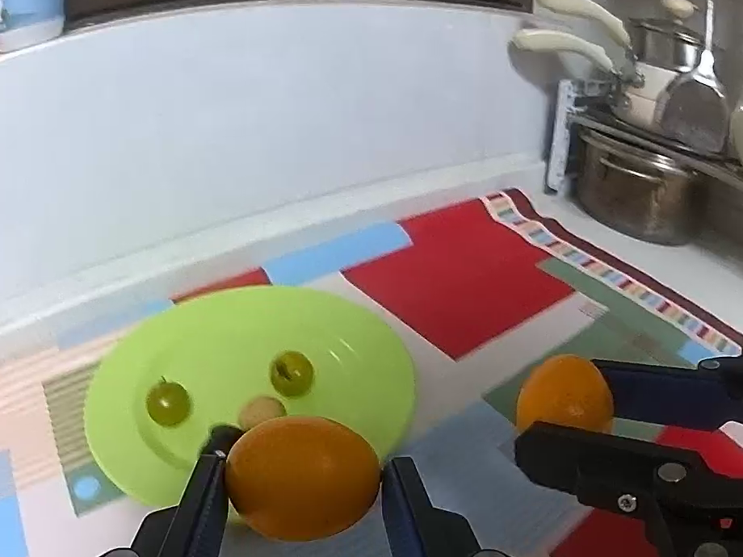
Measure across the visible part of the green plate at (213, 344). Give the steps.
True size ~ 21.9 cm
Edge pixels: (84, 422), (407, 352)
Apparent size = sqrt((407 - 84)**2 + (422 - 352)**2) = 330 px
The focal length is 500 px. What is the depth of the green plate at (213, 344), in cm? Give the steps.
Distance = focal length * true size / apparent size = 500 * 21.9 / 330 = 33.2 cm
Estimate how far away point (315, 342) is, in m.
0.36
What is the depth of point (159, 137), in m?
0.35
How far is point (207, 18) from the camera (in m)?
0.31
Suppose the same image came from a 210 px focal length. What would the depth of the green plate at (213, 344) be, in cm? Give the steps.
Distance = focal length * true size / apparent size = 210 * 21.9 / 330 = 13.9 cm
